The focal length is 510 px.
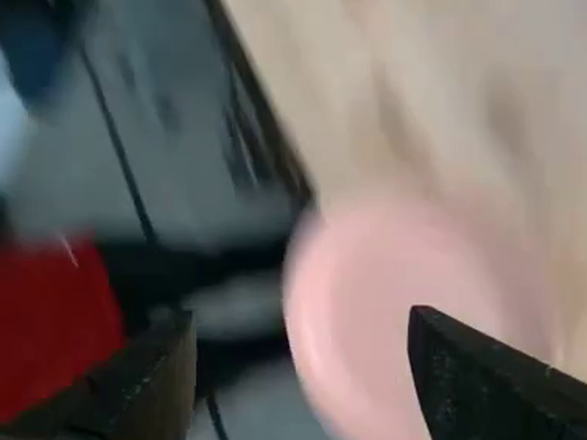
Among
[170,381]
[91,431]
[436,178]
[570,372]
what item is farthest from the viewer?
[436,178]

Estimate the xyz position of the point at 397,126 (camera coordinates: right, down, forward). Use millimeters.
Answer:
(73, -65, 367)

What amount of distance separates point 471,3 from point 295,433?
1048mm

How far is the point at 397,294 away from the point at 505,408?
0.298m

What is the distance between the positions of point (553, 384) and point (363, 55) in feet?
1.129

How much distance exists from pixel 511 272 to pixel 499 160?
68 mm

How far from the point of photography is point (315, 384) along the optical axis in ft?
1.256

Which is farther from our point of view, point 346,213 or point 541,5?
point 346,213

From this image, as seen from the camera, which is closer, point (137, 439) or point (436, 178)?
point (137, 439)

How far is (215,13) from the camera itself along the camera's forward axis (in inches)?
19.80

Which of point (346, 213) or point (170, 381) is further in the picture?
point (346, 213)

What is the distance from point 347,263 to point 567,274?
0.461 feet

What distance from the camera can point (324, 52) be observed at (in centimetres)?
41.0

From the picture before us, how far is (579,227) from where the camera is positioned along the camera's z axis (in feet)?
0.952

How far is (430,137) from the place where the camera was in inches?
13.78

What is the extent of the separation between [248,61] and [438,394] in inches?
16.74

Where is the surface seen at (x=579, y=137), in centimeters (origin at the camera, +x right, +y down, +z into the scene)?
(15.5, -4.5, 28.9)

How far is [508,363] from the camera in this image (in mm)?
79

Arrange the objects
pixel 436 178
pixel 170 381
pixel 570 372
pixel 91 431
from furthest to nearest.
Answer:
pixel 436 178 > pixel 570 372 > pixel 170 381 > pixel 91 431

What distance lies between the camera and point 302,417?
3.803 feet

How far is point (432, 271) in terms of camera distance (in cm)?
34.8

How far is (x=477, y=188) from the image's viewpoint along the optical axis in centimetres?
33.0

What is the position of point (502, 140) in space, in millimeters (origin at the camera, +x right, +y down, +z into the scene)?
(125, -48, 317)
